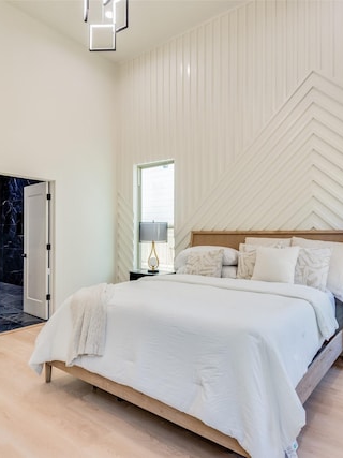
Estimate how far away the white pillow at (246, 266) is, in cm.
328.9
